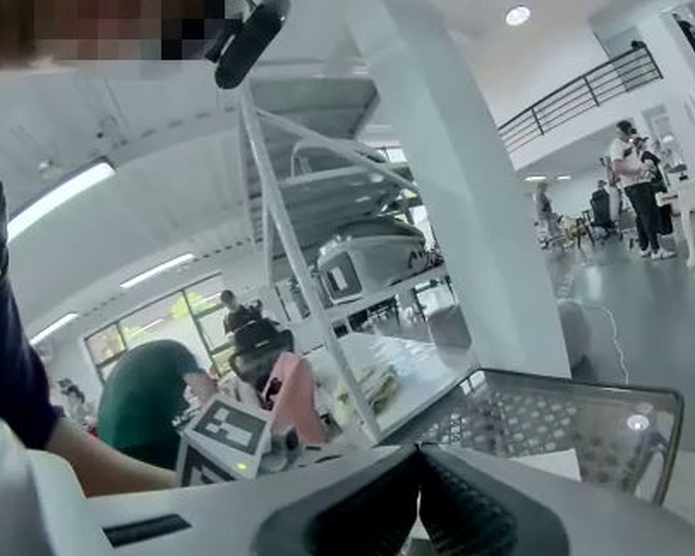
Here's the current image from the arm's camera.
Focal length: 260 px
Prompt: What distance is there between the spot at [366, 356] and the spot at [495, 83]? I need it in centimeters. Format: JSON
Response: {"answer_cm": 630.7}

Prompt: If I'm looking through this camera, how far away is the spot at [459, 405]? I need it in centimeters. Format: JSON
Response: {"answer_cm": 62.3}

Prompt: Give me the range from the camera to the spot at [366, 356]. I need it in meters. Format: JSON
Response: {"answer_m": 1.604}

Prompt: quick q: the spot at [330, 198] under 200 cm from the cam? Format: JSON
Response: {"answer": true}

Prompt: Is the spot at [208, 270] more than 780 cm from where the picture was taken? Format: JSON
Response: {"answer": false}

